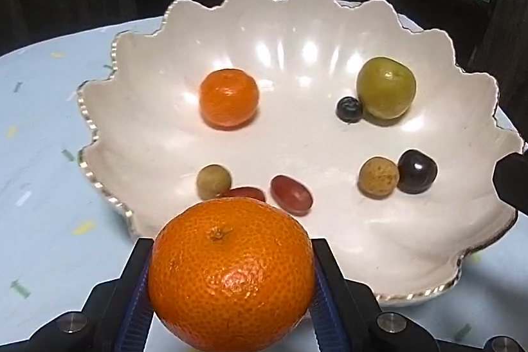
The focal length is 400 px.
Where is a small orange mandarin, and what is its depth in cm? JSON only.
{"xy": [229, 280], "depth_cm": 8.9}
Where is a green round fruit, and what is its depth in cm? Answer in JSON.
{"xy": [387, 89], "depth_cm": 27.5}
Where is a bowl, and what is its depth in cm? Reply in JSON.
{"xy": [305, 47], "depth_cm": 33.5}
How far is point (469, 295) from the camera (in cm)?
20.5
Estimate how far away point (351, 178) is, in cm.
26.5
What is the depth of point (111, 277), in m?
0.22
